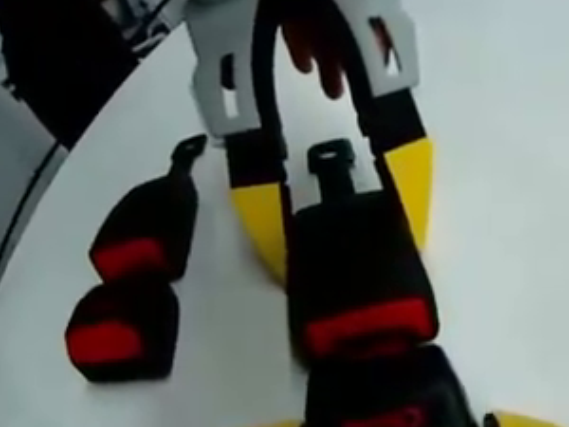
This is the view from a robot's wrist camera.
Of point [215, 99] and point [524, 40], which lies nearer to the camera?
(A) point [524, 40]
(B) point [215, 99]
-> B
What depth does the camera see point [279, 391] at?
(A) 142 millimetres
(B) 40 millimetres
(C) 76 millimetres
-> A
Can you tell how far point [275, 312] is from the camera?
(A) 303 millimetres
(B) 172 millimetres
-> B
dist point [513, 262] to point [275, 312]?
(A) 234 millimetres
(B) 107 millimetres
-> B
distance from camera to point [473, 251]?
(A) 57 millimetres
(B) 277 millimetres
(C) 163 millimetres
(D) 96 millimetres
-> C
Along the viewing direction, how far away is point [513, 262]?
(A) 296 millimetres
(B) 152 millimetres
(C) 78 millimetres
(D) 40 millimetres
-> B
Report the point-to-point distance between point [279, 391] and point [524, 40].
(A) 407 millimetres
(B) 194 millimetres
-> A
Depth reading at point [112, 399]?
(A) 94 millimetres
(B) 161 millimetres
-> B
